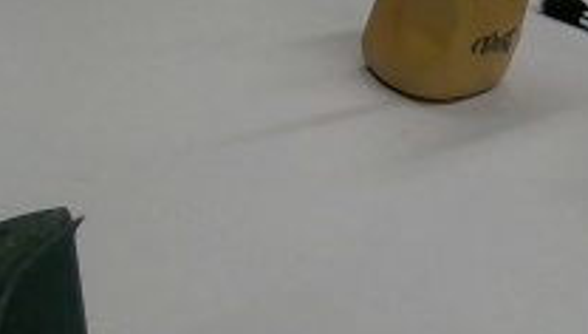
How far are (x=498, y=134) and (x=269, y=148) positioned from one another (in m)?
0.116

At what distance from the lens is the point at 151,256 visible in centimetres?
20.6

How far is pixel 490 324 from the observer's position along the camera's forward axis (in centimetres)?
19.5

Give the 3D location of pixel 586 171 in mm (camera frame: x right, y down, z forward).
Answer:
(136, 2, 279)

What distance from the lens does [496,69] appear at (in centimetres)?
32.0

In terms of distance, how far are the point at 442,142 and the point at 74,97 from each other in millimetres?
171

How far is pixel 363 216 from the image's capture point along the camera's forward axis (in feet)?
0.773

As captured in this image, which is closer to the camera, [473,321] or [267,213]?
[473,321]

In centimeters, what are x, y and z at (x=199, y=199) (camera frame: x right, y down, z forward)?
(-3.6, 1.3, 23.4)

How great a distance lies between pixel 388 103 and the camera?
31.4cm

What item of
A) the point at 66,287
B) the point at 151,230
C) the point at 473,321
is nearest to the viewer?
the point at 66,287

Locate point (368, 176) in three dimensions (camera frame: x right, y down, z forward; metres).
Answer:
(0.032, 0.004, 0.258)

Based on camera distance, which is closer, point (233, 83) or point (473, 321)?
point (473, 321)

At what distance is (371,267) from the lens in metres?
0.212

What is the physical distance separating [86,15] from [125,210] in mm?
184

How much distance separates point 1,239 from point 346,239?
0.523 ft

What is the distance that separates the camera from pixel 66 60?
31.6 cm

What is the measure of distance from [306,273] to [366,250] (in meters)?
0.025

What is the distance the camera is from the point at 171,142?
0.264 meters

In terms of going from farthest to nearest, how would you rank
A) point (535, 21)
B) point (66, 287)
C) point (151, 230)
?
point (535, 21) > point (151, 230) > point (66, 287)

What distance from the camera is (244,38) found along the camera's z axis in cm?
36.4

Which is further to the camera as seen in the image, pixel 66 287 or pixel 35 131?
pixel 35 131

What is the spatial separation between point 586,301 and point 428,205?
69 mm
